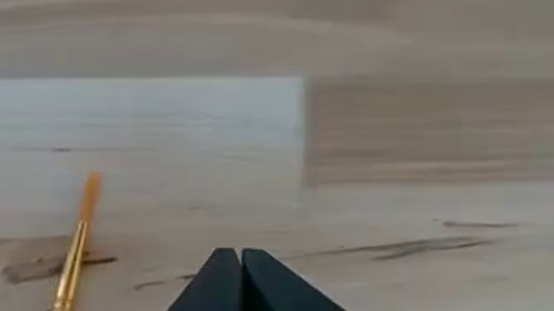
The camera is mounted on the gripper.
Estimate how far from the lens the point at column 426, row 0 is. [centimeters] approx. 16.9 cm
Based on this photo, what's the distance between the point at column 371, row 293 and the point at column 15, row 256 in centimeters? approx. 10.6 cm
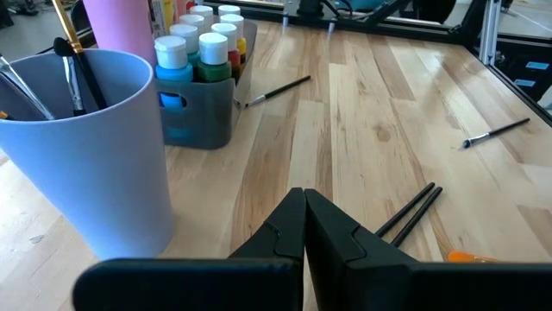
Estimate how far from the lens the point at column 398, row 59 is. [centimeters] approx. 54.7 cm
Based on this photo, what's the distance between the point at column 398, row 59 and the point at column 261, row 248 in centimeters? approx. 58.2 cm
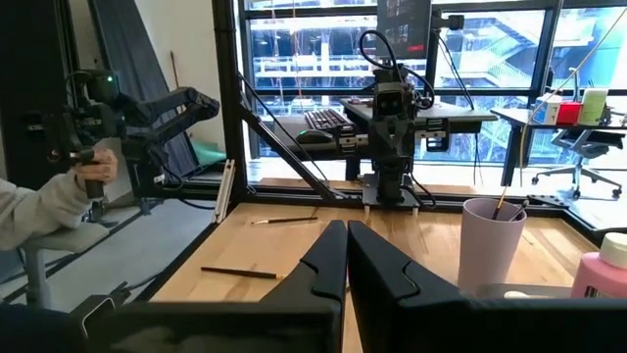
Estimate how far from the lens the point at column 511, row 34 is. [centimeters] approx. 316.1 cm
Based on this photo, what's the distance between the point at column 277, row 21 and the point at column 604, row 305 in centimeters? approx. 377.8 cm
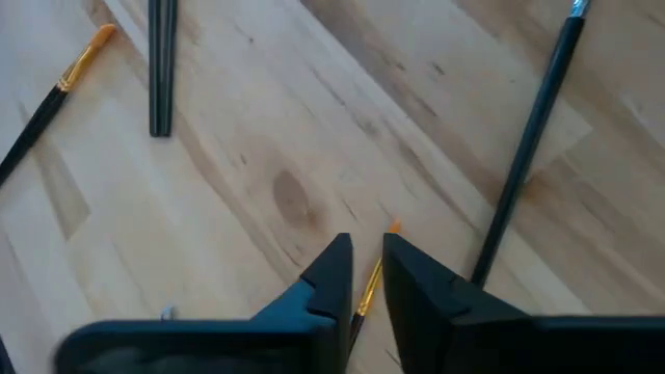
Estimate how far from the lens the point at column 16, row 96 is. [centimeters] approx. 24.5 cm
Based on this photo, what's the distance between the point at column 69, row 32 and the point at column 134, row 223 in centimeters? approx. 14.3 cm
